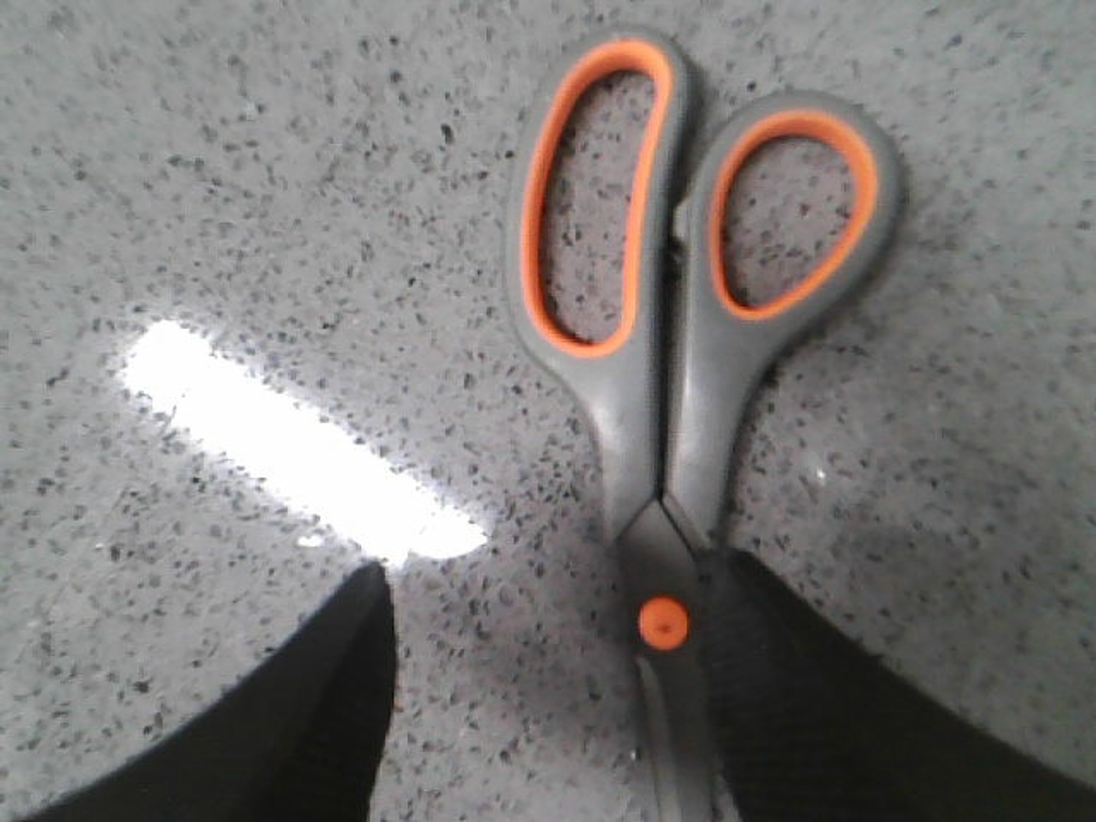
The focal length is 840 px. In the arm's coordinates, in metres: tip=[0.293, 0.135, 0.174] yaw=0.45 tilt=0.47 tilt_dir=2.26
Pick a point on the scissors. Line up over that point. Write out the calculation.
Scissors: at (663, 470)
Spot straight below the gripper: (591, 570)
Gap right in the image ≈ 0.017 m
Gap up in the image ≈ 0.021 m
Image right, in the arm's axes = (cos(yaw), sin(yaw)) = (cos(0.45), sin(0.45)) = (0.900, 0.435)
Image up, in the arm's axes = (-sin(yaw), cos(yaw)) = (-0.435, 0.900)
Move = gap right × image right + gap up × image up = 0.017 × (0.900, 0.435) + 0.021 × (-0.435, 0.900) = (0.006, 0.026) m
New position = tip + move = (0.293, 0.135) + (0.006, 0.026) = (0.299, 0.161) m
Length of the move = √(0.006² + 0.026²) = 0.027 m
Already lined up (within 0.02 m)? 0.027 ≥ 0.02, so no
